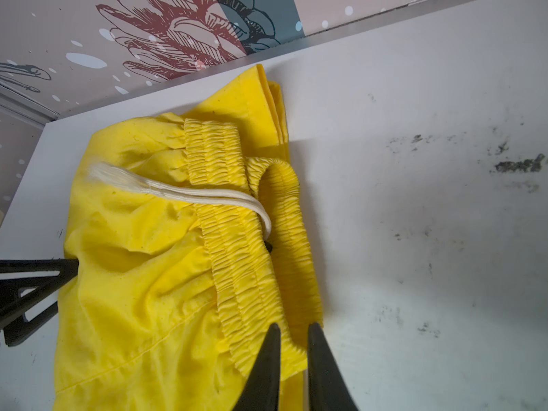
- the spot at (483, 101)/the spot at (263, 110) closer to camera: spot at (483, 101)
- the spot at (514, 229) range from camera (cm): 12.8
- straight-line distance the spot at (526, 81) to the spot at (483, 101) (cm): 2.7
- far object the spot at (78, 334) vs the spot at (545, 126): spot at (78, 334)
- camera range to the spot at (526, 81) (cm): 14.3
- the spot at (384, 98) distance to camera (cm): 18.9
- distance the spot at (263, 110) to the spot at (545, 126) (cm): 20.5
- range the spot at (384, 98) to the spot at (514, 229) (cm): 12.8
